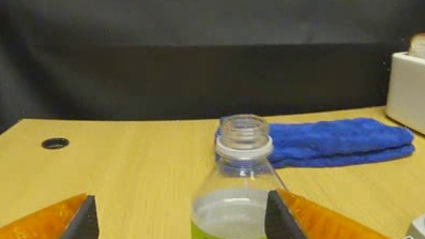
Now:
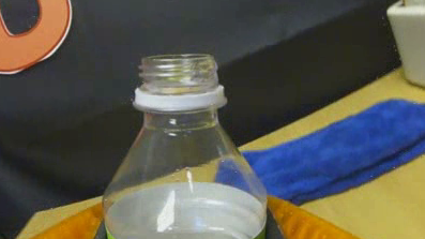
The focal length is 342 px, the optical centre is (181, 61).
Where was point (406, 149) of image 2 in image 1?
[376, 151]
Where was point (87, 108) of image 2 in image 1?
[122, 38]
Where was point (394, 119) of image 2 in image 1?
[372, 130]
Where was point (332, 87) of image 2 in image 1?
[323, 97]
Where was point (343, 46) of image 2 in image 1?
[345, 67]
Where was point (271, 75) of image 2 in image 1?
[282, 68]
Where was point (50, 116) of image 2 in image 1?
[83, 36]
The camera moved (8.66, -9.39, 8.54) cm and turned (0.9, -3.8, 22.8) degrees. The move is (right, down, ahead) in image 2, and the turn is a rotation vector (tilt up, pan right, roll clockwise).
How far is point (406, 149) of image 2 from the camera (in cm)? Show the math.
In image 1: (376, 151)
Lens distortion: too large to triangulate
Estimated depth ≈ 34.7 cm
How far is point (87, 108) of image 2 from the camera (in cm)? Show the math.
In image 1: (122, 38)
Lens distortion: too large to triangulate
Estimated depth ≈ 61.4 cm
